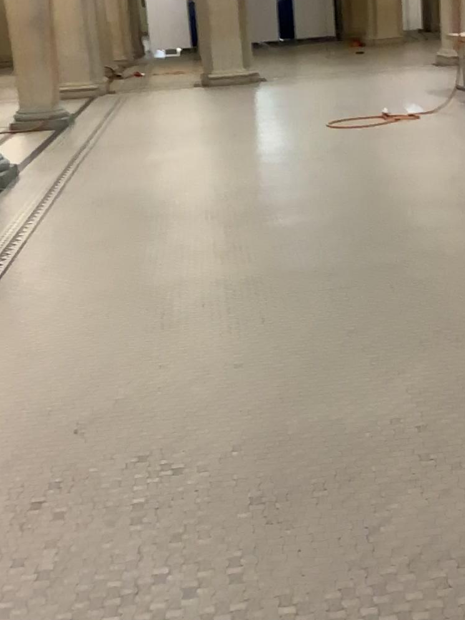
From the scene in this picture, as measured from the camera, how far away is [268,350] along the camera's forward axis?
4.16m

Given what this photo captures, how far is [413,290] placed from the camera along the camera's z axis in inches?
187

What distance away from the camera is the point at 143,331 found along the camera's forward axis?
4.52 meters

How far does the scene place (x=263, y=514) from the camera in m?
2.94

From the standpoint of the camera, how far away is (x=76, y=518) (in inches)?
118

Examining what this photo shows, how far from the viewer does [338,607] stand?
2.49 m

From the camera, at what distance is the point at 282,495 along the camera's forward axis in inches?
119

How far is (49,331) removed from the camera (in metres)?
4.63

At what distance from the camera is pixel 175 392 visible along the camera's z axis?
3.84m
